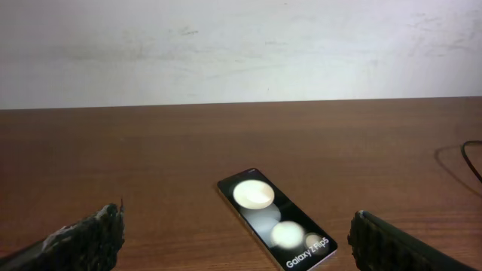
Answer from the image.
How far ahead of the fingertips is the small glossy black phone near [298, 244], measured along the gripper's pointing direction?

12.4 centimetres.

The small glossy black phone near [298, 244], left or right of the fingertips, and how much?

Right: 6.6 centimetres.

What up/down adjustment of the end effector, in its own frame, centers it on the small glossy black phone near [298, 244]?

Down: 16.0 centimetres.

